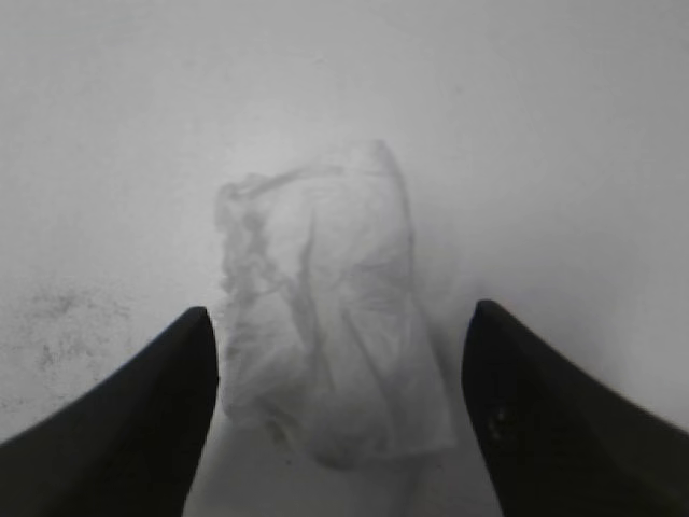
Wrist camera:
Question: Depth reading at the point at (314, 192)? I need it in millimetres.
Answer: 137 millimeters

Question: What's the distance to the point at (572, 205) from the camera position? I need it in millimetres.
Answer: 139 millimeters

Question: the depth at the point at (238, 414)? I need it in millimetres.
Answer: 133 millimeters

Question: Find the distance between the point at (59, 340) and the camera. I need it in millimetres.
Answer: 134 millimeters

